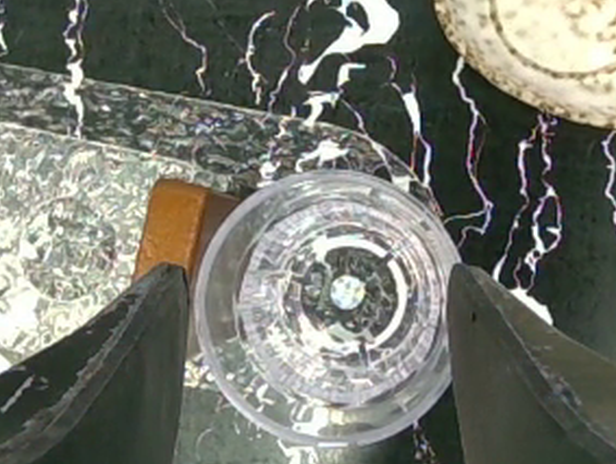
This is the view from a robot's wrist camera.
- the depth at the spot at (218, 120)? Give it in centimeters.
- 36 cm.
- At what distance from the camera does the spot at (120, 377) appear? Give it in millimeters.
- 100 mm.
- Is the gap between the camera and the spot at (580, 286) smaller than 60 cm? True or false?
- True.
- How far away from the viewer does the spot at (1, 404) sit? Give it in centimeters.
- 9 cm.
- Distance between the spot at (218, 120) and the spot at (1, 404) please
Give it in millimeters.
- 279 mm.
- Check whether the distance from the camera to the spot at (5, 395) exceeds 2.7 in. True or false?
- True.
